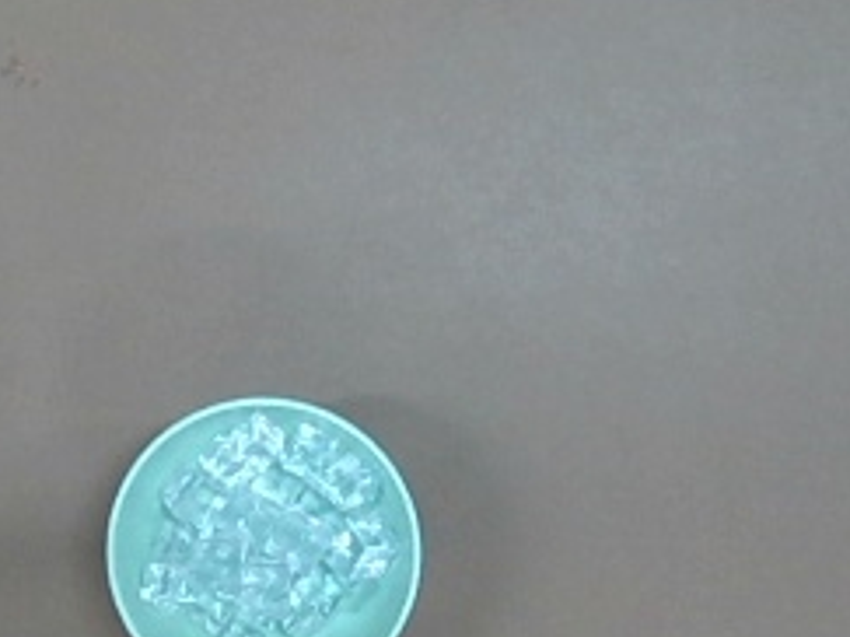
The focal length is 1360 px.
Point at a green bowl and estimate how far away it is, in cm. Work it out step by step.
Location: (264, 558)
Edges: (106, 553), (421, 553)
Size in pixels = 421 - 106 = 315 px
True size ~ 13.6 cm
Distance from the camera = focal length * true size / size in pixels = 1360 * 13.6 / 315 = 58.7 cm
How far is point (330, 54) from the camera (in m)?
0.600
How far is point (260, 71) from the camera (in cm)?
60.1
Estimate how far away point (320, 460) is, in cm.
59.4
